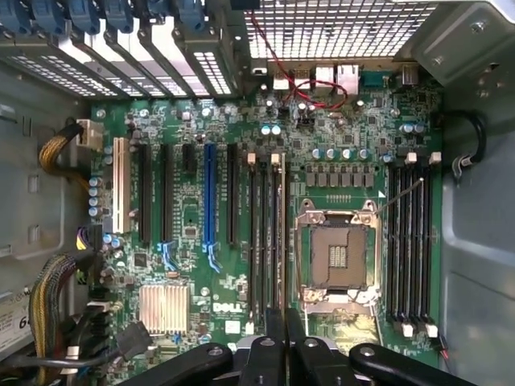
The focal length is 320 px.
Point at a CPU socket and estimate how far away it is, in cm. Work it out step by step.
Location: (338, 254)
Endpoints: (338, 211), (338, 303)
Apparent size = 303 - 211 = 92 px
Real size ~ 8.3 cm
Distance from the camera = focal length * real size / apparent size = 320 * 8.3 / 92 = 28.9 cm
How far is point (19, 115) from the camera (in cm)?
22.6
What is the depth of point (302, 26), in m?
0.202
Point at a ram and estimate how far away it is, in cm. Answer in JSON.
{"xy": [281, 234], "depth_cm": 28.3}
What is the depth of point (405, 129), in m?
0.276
